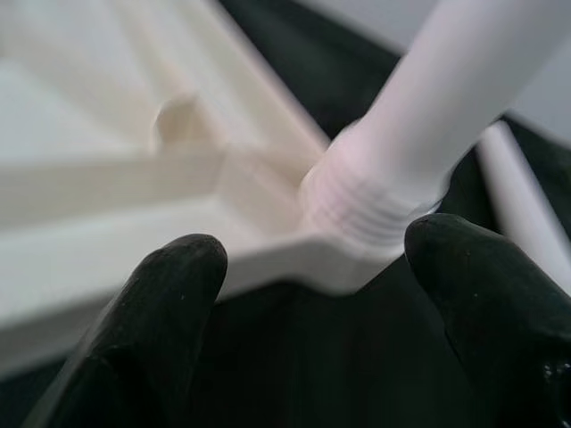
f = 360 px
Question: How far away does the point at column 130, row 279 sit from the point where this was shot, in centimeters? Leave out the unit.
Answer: 7.8

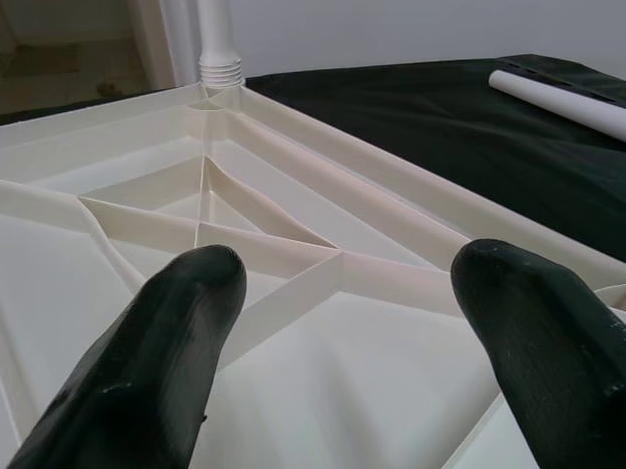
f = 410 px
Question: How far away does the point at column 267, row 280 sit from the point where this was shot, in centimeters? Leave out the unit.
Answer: 20.2

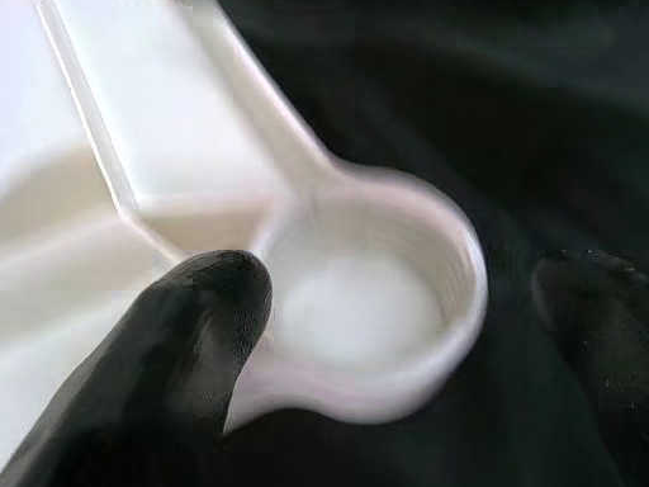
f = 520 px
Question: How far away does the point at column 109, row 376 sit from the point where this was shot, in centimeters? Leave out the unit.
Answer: 6.4

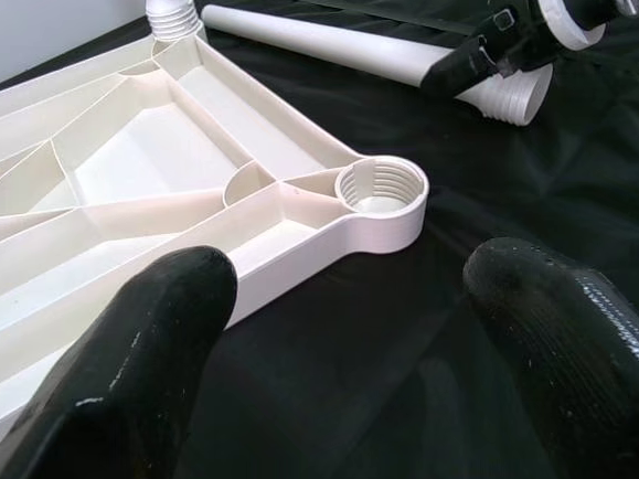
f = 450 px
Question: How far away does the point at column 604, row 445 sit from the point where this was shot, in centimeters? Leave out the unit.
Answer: 6.2

